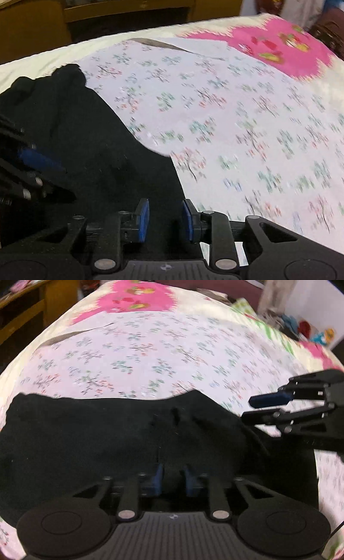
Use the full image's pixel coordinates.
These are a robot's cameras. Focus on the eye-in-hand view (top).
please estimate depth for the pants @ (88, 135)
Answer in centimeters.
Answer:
25.9 centimeters.
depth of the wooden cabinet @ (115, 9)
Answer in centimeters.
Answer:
74.3 centimeters.
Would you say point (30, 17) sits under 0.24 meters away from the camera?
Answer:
No.
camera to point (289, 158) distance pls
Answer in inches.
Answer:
10.9 inches.
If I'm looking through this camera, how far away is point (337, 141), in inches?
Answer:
12.2 inches.
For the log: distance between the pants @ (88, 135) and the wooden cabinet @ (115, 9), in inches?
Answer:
29.5 inches.
